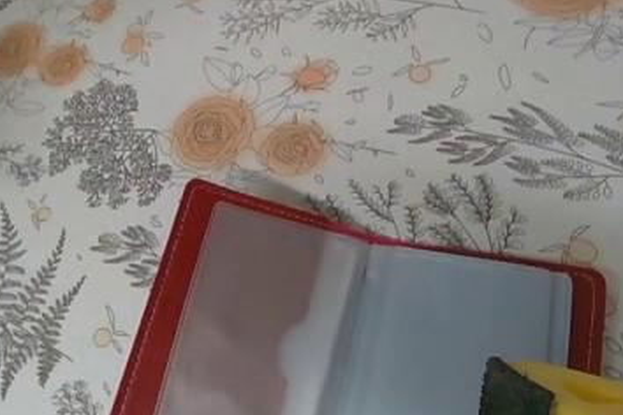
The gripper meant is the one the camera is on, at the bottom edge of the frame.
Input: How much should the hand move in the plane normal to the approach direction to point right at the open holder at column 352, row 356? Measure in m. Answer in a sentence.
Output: The gripper should go 0.049 m to the right and 0.106 m down.
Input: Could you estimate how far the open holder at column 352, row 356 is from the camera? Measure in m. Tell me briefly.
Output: Maybe 0.250 m.
